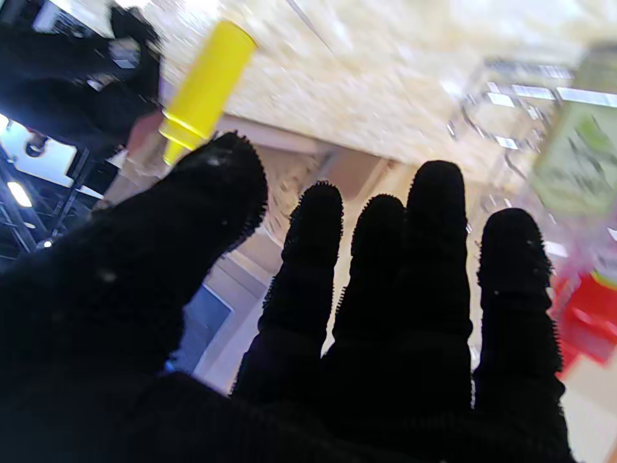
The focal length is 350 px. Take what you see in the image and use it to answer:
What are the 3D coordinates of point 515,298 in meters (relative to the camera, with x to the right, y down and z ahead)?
(0.068, 0.022, 0.110)

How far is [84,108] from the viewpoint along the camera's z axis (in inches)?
9.76

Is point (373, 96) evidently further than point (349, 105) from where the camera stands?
No

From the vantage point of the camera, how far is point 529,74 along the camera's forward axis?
20.1 cm

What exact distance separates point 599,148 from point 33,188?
4523 millimetres

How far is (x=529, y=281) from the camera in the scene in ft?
0.352

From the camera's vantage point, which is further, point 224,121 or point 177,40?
point 224,121

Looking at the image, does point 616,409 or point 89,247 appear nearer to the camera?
point 89,247

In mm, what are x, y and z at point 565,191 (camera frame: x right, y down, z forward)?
(113, -17, 145)

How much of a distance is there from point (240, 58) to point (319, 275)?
0.325 m

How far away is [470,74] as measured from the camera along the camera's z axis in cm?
23.0

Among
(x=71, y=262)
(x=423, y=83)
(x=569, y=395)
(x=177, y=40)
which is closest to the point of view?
(x=71, y=262)

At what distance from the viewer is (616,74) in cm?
15.0

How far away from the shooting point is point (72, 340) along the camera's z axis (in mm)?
54

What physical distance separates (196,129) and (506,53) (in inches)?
11.25

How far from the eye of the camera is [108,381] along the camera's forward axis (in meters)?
0.053

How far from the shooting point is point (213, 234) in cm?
7.2

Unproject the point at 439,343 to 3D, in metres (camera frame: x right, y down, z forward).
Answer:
(0.035, 0.030, 0.091)

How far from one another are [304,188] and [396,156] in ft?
0.504

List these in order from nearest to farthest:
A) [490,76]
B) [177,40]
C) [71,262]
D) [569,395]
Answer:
[71,262] → [490,76] → [569,395] → [177,40]

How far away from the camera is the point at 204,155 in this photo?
0.082 meters

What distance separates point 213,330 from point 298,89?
1.166ft
